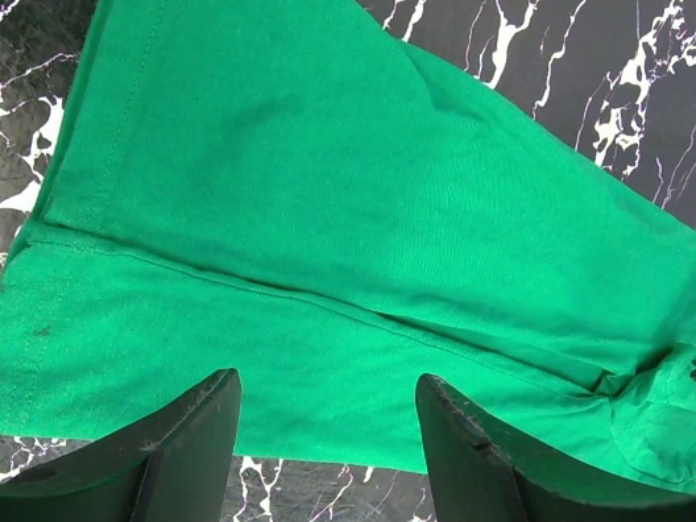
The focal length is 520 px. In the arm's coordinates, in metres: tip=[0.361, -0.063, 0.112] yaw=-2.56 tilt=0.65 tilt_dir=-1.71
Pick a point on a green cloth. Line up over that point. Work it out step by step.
Green cloth: pixel (286, 199)
Where the gripper would land: (232, 284)
Offset right in the image: about 0.027 m
Offset up in the image: about 0.035 m
Image right, in the arm's axes = (cos(yaw), sin(yaw)) = (cos(-2.56), sin(-2.56)) = (-0.836, -0.549)
Image up, in the arm's axes = (-sin(yaw), cos(yaw)) = (0.549, -0.836)
Move = offset right * image right + offset up * image up = 0.027 * (-0.836, -0.549) + 0.035 * (0.549, -0.836) = (-0.003, -0.044) m
New position = tip + move = (0.361, -0.063) + (-0.003, -0.044) = (0.358, -0.107) m
Distance to move = sqrt((-0.003)^2 + (-0.044)^2) = 0.044 m
Lined up before the move (within 0.02 m)? 0.044 >= 0.02, so no
